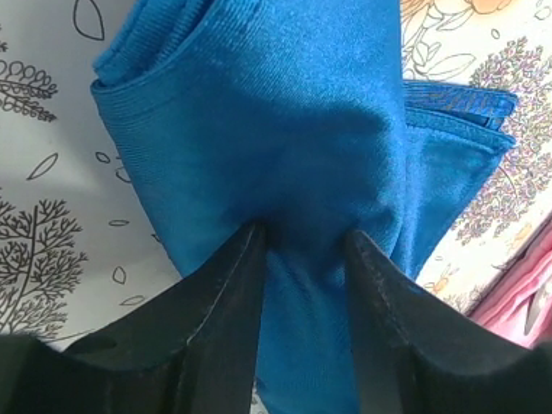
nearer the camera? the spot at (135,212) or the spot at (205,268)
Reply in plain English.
The nearer to the camera, of the spot at (135,212) and the spot at (205,268), is the spot at (205,268).

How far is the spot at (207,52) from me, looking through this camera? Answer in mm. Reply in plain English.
The camera sees the spot at (207,52) at a depth of 101 millimetres.

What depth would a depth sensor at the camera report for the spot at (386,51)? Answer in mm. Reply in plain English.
Looking through the camera, the spot at (386,51) is about 120 millimetres away.

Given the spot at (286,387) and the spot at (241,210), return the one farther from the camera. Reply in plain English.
Of the two, the spot at (286,387) and the spot at (241,210), the farther is the spot at (286,387).

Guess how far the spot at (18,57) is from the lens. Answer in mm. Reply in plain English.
The range from the camera to the spot at (18,57) is 97 millimetres.

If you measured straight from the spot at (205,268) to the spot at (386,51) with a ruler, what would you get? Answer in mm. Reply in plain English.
Measured point to point, the spot at (205,268) and the spot at (386,51) are 59 millimetres apart.

